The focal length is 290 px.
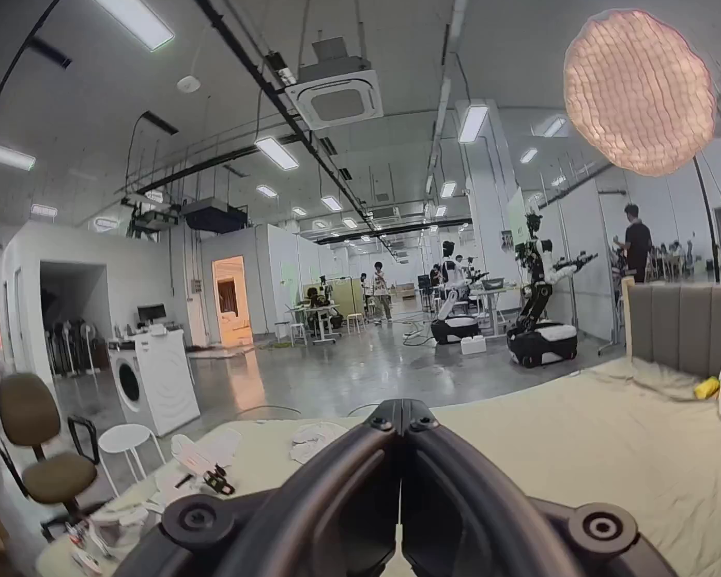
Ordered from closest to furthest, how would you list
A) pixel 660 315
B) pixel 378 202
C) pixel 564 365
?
pixel 660 315 → pixel 564 365 → pixel 378 202

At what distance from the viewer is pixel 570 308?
10.365 ft

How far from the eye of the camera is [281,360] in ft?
16.42

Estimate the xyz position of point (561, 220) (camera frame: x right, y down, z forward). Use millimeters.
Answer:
(2528, -872, 3063)

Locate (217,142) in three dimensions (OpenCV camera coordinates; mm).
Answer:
(-3551, -3420, 6035)

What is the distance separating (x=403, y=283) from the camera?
7.74 meters

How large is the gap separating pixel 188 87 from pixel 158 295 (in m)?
5.92

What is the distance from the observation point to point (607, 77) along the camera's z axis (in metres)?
0.78

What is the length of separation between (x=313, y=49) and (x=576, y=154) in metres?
7.84

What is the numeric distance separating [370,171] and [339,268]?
3.11m

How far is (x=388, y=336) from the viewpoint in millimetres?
5766

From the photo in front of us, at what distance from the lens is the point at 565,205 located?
9.450 ft

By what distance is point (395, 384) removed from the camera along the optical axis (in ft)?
9.61

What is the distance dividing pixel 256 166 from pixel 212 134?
156.3 centimetres

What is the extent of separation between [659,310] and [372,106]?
364.2 centimetres

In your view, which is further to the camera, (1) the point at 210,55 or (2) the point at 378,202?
(2) the point at 378,202

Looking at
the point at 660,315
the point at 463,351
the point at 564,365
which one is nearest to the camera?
the point at 660,315

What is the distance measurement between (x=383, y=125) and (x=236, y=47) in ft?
16.28

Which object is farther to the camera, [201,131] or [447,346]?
[201,131]

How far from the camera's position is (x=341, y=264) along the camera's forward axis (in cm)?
798.3

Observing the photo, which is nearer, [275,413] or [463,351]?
[275,413]

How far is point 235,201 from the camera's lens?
7.46 metres

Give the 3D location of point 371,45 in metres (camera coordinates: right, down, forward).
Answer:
(0.014, -4.268, 4.016)
